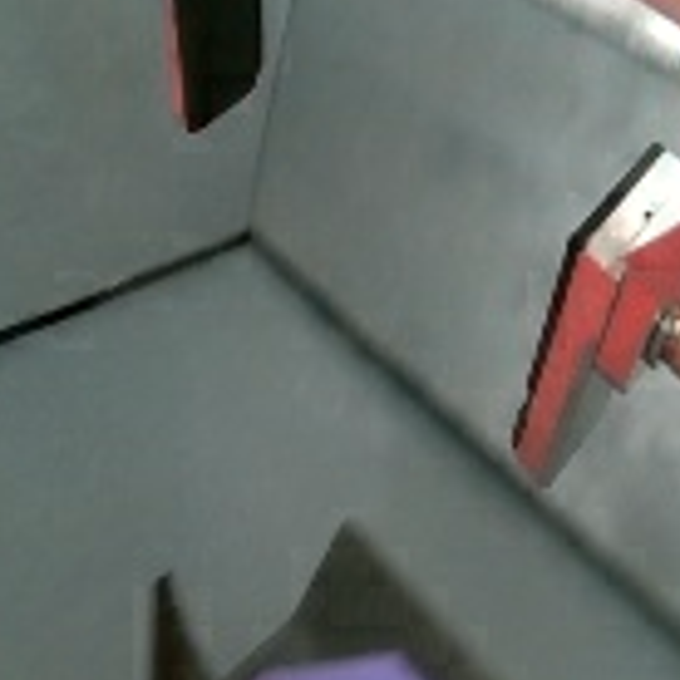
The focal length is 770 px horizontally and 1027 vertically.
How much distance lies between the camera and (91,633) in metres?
0.314

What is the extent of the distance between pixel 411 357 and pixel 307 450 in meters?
0.085

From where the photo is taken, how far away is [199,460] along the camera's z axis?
39.2 cm

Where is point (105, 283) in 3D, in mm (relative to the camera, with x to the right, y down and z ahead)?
(-139, -25, 457)

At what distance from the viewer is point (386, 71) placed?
522 millimetres

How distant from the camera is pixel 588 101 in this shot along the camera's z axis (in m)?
0.466

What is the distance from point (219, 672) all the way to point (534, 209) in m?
0.271

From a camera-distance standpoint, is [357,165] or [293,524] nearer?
[293,524]

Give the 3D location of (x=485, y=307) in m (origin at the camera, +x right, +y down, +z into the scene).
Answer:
(0.084, -0.013, 0.453)

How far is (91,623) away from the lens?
0.317 m

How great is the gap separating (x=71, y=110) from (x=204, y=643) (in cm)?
25.7

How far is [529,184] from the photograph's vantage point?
18.29 inches

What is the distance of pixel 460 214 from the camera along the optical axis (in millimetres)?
475

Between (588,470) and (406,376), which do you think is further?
(406,376)

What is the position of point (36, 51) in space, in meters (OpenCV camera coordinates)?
(-0.174, -0.124, 0.443)

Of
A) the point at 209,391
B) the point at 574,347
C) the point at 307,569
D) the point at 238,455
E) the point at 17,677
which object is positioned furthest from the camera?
the point at 209,391

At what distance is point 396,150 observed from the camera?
50.3 cm

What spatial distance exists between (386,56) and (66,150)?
0.701ft

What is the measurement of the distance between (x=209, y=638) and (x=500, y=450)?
7.20 inches

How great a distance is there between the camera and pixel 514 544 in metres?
0.399

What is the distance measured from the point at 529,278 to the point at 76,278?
0.858 feet

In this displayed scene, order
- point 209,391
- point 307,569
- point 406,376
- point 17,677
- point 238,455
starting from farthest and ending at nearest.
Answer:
point 406,376
point 209,391
point 238,455
point 307,569
point 17,677

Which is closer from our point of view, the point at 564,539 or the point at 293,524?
the point at 293,524
